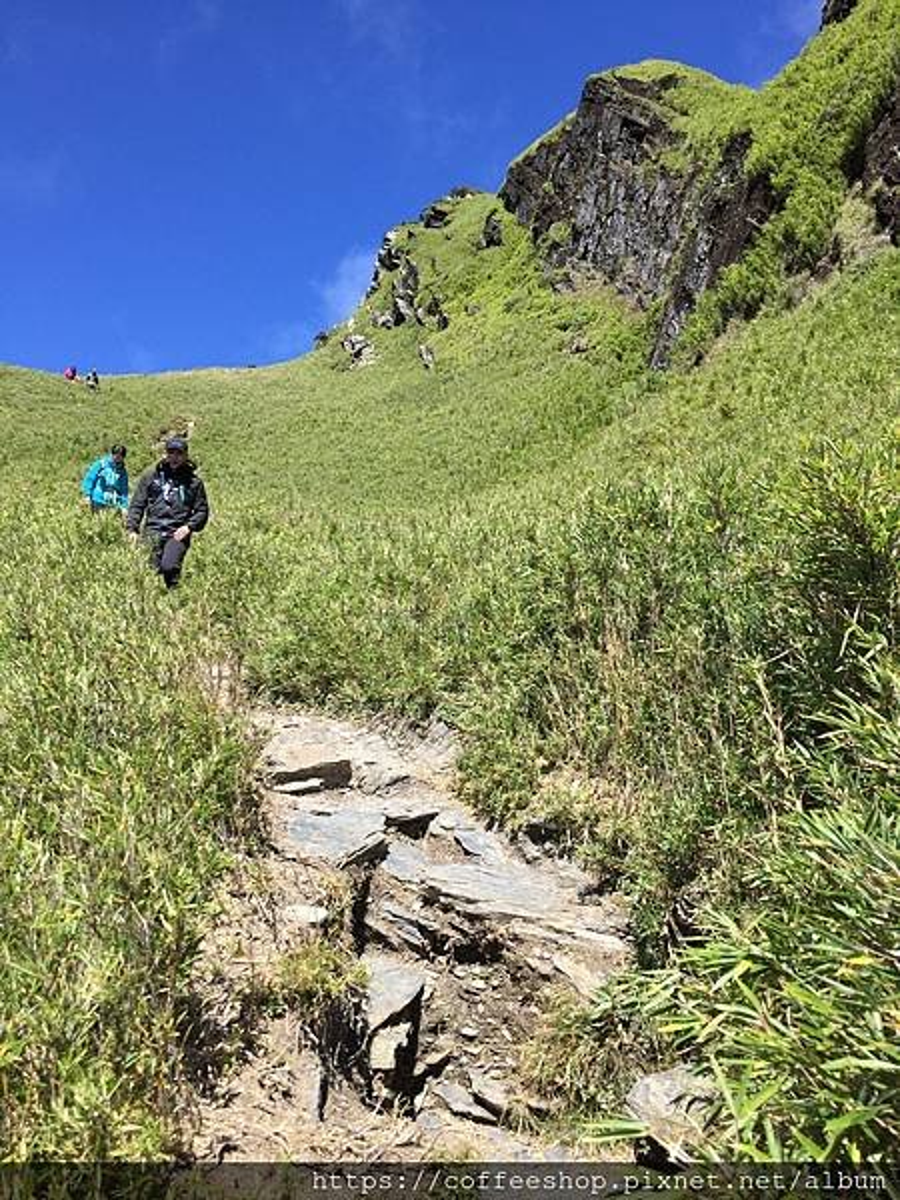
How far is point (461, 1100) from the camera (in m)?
4.59
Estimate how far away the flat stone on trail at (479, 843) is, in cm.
608.2
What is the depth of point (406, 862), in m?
5.81
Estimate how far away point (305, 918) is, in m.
4.92
